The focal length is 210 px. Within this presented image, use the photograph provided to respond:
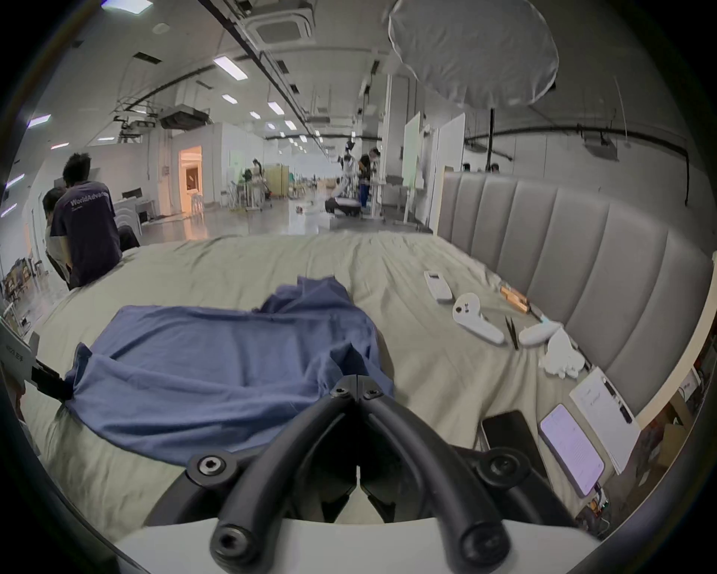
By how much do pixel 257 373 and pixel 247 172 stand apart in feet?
21.48

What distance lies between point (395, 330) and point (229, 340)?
0.30 m

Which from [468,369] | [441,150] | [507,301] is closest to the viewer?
[468,369]

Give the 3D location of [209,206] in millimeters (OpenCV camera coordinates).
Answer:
(-4775, -2592, 5358)

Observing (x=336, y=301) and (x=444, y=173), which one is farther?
(x=444, y=173)

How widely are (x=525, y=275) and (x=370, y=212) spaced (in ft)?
13.87

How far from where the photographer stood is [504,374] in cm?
27.8

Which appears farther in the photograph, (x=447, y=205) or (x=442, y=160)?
(x=442, y=160)

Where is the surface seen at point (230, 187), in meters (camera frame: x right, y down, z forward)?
(-3.947, -3.084, 5.286)

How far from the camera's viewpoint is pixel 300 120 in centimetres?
546.5

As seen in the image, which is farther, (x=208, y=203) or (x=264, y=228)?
(x=208, y=203)

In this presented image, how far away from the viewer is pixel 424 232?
10.976 feet

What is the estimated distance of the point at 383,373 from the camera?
0.946 feet

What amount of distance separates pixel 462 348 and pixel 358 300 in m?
0.24

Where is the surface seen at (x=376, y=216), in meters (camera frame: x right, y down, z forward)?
(0.344, -1.400, 4.064)

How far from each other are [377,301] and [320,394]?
0.840ft

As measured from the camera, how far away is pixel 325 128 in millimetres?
5802

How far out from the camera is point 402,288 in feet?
1.72

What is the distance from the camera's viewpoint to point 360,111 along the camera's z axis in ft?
17.74

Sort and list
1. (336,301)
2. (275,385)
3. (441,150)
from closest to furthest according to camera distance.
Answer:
(275,385)
(336,301)
(441,150)

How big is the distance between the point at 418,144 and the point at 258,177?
4649mm

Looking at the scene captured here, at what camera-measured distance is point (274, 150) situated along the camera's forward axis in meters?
5.81

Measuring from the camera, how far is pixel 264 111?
504.9cm
